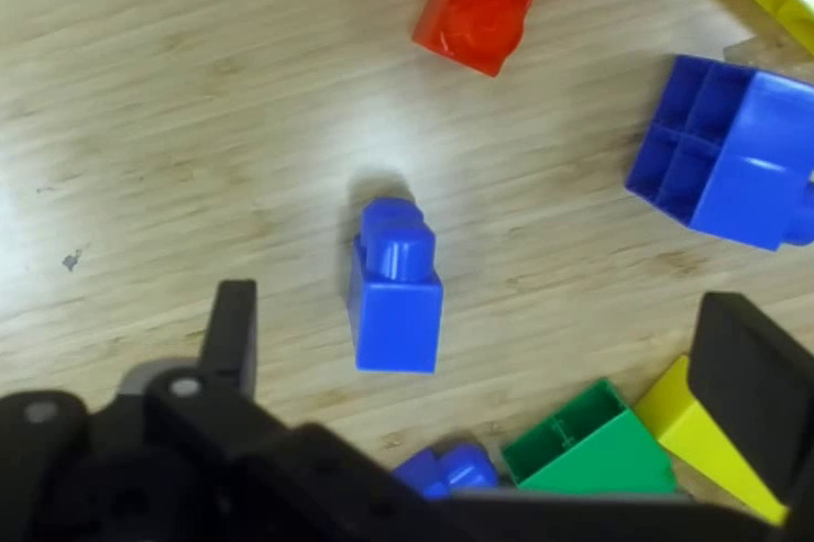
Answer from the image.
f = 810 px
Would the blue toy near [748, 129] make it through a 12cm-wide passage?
yep

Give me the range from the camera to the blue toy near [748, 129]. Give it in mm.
295mm

